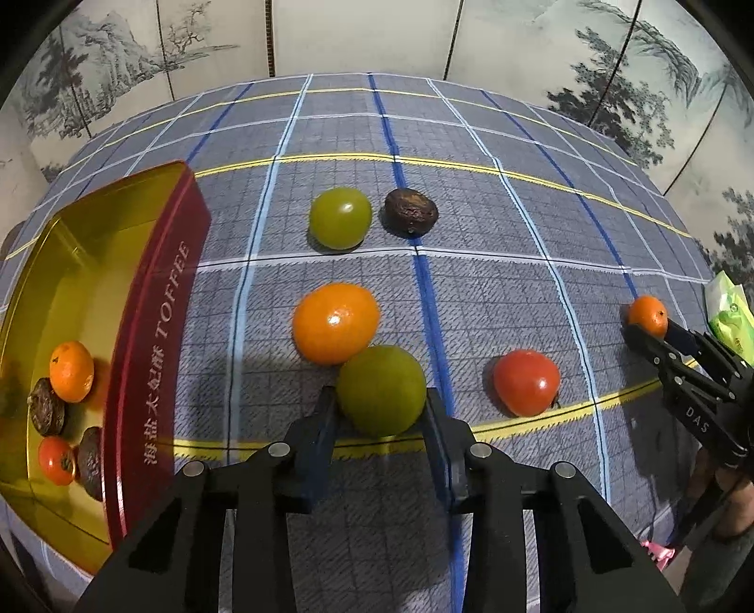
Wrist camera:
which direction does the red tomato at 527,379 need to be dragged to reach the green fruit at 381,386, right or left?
left
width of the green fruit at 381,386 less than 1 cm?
no
